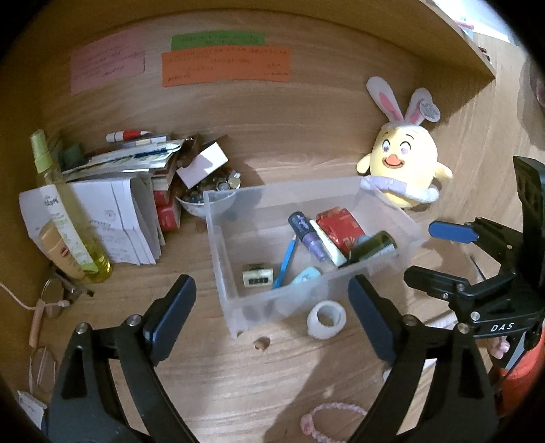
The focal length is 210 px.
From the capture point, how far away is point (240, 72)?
0.273m

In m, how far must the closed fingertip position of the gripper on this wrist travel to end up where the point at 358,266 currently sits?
0.096

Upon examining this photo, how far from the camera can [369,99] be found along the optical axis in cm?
35.5

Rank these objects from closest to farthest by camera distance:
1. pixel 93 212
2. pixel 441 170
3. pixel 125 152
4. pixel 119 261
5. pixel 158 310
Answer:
pixel 158 310
pixel 93 212
pixel 125 152
pixel 119 261
pixel 441 170

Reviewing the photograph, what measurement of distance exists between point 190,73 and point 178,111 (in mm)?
67

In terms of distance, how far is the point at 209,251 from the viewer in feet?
0.935

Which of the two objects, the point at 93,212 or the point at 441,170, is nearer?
the point at 93,212

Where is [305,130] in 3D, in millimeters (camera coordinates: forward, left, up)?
(371, -63, 171)

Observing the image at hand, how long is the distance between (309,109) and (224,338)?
38.3cm

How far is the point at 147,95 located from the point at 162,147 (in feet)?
0.424

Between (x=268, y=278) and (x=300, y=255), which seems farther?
(x=300, y=255)

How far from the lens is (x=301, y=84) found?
1.023 ft

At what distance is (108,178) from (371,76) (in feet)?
1.535

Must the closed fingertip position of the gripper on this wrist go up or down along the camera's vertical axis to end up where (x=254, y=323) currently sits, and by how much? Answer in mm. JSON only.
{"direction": "down", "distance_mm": 68}

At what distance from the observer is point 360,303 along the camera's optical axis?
0.093 metres

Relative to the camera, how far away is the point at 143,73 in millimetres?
221

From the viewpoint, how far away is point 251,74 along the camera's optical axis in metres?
0.280

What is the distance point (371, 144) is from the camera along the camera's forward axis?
0.430 meters

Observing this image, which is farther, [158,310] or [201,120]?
[201,120]

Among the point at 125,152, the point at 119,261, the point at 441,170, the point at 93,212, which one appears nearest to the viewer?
the point at 93,212

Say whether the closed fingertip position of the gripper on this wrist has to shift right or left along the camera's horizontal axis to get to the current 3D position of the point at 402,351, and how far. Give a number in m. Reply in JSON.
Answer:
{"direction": "right", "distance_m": 0.046}

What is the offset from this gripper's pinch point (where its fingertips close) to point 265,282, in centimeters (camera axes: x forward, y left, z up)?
(10.6, 0.8, -3.8)

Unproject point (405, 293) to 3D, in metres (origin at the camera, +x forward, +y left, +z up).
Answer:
(0.236, -0.185, -0.102)

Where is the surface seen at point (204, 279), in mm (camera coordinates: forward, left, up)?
(248, 85, -74)

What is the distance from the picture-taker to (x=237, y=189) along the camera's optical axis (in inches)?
10.66

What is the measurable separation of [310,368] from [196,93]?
1.310ft

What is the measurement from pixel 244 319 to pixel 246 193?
16.3cm
